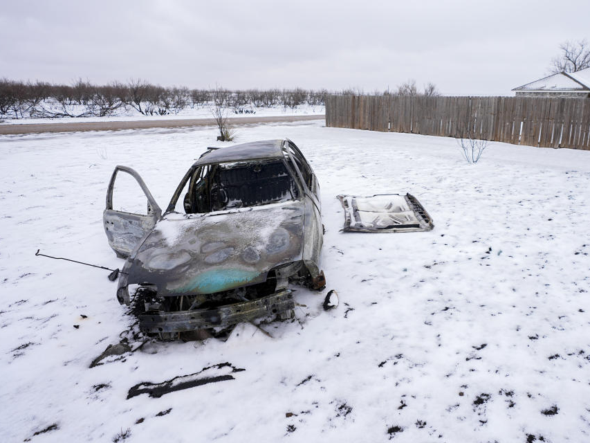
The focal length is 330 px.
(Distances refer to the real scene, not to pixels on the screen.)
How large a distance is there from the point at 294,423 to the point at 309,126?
18.4m

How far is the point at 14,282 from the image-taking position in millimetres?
3881

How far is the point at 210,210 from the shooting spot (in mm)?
4374

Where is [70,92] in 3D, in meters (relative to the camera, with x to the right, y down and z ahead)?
(-20.89, -12.02, 30.59)

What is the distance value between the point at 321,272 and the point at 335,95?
16.1 m

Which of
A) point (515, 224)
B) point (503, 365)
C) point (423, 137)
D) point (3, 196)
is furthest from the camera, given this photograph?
point (423, 137)

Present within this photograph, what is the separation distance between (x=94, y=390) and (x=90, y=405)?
0.43ft

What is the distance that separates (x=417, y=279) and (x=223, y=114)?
96.1ft

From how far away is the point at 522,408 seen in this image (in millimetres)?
2062

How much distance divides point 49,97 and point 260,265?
38.6 m

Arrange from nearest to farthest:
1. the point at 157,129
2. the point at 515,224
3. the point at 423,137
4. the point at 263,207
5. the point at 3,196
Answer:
the point at 263,207, the point at 515,224, the point at 3,196, the point at 423,137, the point at 157,129

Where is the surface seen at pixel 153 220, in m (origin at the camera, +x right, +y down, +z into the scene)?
(-1.53, -0.01, 3.54)

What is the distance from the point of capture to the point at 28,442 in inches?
80.1

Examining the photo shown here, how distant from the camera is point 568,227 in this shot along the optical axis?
4.57 meters

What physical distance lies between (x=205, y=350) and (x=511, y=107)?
12.7 meters

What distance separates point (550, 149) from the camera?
10.5 meters

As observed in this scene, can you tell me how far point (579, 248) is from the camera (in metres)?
3.96

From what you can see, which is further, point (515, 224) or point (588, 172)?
point (588, 172)

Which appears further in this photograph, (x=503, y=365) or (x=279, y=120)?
(x=279, y=120)

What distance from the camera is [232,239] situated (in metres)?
2.95

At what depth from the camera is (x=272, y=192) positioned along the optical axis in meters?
4.87

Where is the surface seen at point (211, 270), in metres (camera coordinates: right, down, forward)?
(-0.65, 0.39, 2.58)

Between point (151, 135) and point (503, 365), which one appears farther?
point (151, 135)
